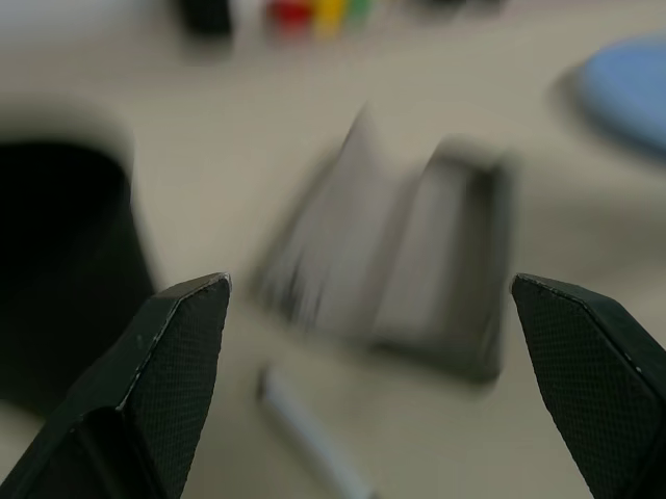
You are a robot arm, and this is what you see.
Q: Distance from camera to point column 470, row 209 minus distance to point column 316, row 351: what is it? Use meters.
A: 0.069 meters
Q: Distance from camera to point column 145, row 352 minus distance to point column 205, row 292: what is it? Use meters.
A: -0.025 meters
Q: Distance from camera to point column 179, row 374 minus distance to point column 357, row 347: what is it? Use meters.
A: -0.137 meters
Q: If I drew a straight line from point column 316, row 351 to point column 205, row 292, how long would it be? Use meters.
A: 0.126 meters
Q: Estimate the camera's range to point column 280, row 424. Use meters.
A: 0.180 meters
